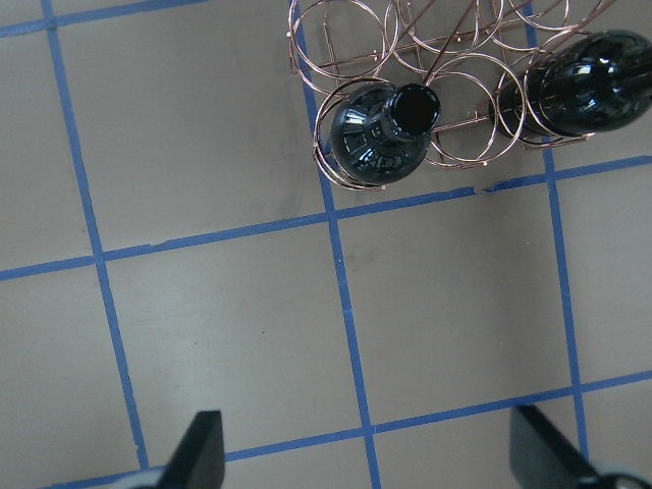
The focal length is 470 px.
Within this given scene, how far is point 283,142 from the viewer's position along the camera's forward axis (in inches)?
19.10

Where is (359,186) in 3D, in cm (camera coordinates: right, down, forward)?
(2.3, -4.7, 40.3)

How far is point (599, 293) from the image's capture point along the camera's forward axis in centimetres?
51.6

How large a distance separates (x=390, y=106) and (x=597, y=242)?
1.253 feet

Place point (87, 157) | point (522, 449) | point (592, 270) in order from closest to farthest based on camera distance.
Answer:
1. point (522, 449)
2. point (87, 157)
3. point (592, 270)

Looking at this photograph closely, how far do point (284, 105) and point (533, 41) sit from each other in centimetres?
26.8

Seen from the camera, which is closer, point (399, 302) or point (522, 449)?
point (522, 449)

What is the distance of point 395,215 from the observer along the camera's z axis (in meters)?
0.498

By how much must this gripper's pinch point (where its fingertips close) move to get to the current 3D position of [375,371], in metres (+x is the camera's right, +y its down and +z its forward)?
(0.036, 0.081, 0.353)

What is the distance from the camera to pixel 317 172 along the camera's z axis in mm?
489

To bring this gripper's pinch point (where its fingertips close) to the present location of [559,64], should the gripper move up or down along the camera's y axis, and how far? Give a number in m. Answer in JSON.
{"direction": "up", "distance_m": 0.192}

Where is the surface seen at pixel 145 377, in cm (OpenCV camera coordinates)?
(-19.9, 14.5, 50.2)

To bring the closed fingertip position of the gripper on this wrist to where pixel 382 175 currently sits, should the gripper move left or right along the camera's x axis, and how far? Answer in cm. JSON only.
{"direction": "right", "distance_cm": 2.4}

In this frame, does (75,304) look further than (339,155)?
Yes

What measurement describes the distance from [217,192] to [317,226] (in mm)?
109

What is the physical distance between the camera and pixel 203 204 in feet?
1.598

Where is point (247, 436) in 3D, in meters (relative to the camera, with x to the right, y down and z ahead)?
(-0.093, 0.213, 0.513)

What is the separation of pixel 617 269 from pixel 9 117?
0.657 metres

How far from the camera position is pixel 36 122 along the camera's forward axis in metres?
0.472

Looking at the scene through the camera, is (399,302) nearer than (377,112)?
No

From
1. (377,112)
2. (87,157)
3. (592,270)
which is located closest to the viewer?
(377,112)

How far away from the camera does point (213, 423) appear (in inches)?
5.30

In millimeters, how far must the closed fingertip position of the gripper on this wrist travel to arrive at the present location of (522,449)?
50

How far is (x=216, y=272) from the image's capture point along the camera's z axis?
494 mm

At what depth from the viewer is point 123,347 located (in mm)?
497

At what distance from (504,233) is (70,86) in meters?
0.472

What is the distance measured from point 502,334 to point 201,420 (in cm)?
44.4
